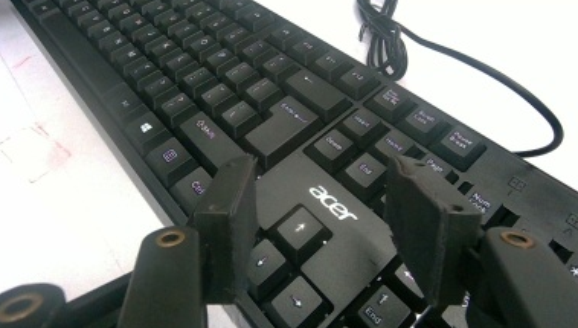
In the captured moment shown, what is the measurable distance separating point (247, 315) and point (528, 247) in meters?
0.088

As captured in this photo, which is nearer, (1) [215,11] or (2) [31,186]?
(2) [31,186]

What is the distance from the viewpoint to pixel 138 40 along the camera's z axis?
21.0cm

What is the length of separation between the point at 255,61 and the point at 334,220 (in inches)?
4.13

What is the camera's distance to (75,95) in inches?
8.25

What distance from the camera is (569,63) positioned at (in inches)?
8.13

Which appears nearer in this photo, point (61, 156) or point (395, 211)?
point (395, 211)

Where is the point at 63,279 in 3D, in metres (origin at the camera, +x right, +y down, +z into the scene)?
(-0.096, 0.049, 0.140)

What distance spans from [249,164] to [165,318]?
52 millimetres

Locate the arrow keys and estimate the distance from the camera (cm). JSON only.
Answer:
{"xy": [298, 232], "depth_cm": 12.6}

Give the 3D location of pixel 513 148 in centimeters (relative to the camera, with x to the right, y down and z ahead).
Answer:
(11.6, -0.8, 16.9)

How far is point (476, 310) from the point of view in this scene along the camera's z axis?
0.068 meters

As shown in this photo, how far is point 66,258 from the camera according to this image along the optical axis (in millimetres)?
145

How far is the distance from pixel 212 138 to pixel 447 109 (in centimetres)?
13.1

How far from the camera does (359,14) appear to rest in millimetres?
247

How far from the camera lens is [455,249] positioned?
0.235ft

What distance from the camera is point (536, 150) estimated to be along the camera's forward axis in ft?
0.483

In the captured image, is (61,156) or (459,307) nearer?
(459,307)
